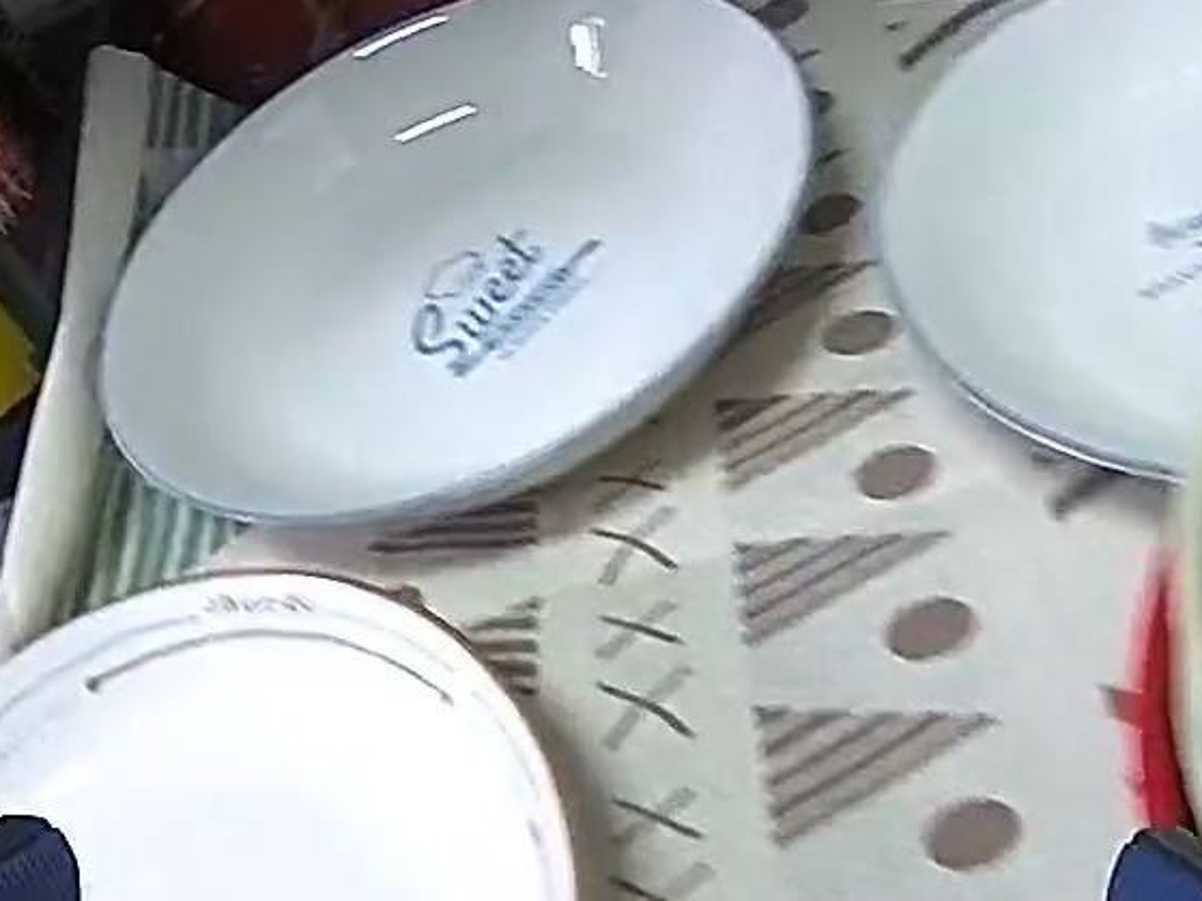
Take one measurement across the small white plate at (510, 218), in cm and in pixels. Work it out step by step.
Actual span ≈ 19.3 cm
Edge pixels: (113, 431), (803, 86)
Span in pixels = √((803 - 113)² + (431 - 86)²) = 771 px
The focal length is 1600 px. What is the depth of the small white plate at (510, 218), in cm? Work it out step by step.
Depth = focal length · actual span / span in pixels = 1600 · 19.3 / 771 = 40.1 cm
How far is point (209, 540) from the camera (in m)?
0.405
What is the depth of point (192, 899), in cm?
32.2
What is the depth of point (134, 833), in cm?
33.6
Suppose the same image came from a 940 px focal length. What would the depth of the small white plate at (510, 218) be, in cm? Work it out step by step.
Depth = focal length · actual span / span in pixels = 940 · 19.3 / 771 = 23.5 cm
